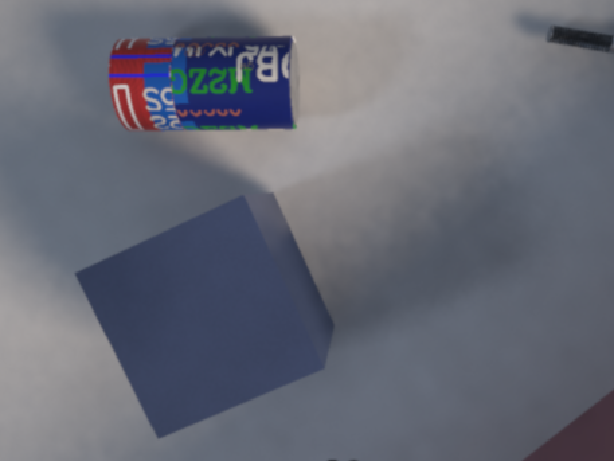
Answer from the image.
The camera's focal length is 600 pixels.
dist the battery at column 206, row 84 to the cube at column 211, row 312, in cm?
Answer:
6.3 centimetres.
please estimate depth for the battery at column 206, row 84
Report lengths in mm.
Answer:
167 millimetres.
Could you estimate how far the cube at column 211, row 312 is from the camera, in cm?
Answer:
14.9 centimetres.
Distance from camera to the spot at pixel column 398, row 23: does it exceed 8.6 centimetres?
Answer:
Yes.
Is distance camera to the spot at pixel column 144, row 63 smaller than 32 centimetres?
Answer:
Yes.
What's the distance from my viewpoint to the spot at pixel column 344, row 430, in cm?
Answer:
19.7 centimetres.
